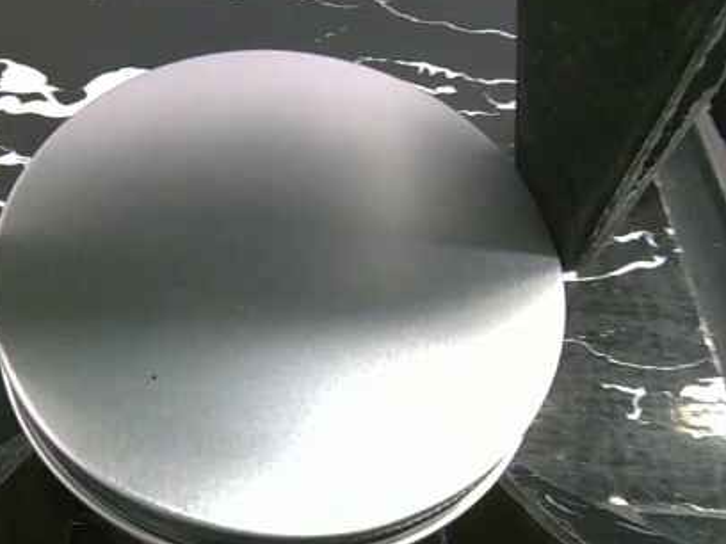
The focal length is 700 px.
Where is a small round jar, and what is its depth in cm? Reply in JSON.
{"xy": [278, 294], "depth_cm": 9.5}
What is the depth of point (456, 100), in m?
0.226
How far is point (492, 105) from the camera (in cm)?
22.7
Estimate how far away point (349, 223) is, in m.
0.100
